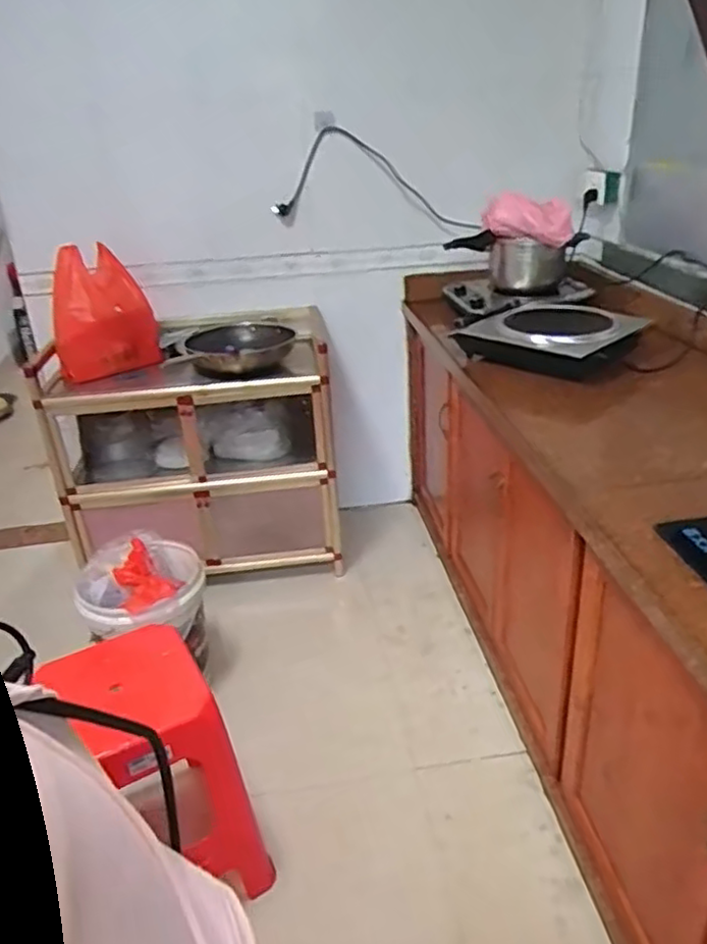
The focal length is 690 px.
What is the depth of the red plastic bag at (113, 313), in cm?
176.8
